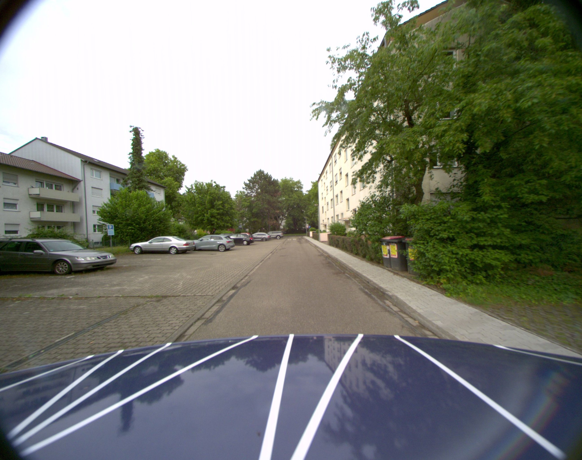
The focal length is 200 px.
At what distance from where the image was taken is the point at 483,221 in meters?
4.16

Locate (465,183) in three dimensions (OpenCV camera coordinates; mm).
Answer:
(4130, -1160, 4879)

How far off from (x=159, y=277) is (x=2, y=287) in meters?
4.57

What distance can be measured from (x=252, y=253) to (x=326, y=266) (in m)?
7.91

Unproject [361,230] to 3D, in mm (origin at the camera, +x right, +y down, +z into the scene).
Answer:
(2658, -62, 7798)

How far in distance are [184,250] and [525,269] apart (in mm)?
17150

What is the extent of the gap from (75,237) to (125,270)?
675cm

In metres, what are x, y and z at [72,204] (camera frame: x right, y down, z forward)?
(-30.69, -3.90, 28.50)

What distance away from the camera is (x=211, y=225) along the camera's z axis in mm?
33474

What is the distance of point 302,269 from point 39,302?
7.73 m

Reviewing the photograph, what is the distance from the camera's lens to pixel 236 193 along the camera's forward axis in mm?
69054

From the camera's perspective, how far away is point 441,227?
14.9 ft

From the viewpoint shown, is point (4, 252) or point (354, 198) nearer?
point (4, 252)

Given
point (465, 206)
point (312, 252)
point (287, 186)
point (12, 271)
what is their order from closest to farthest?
point (465, 206) < point (12, 271) < point (312, 252) < point (287, 186)

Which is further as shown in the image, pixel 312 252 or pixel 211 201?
pixel 211 201

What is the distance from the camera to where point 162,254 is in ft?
52.8

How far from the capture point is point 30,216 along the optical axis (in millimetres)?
23982

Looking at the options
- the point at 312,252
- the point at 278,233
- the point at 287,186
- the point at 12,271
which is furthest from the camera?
the point at 287,186

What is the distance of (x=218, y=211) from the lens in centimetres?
3168

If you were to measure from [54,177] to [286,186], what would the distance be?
5312 centimetres

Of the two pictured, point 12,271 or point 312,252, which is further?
point 312,252

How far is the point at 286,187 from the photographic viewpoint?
2637 inches

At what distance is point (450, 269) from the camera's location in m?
4.39
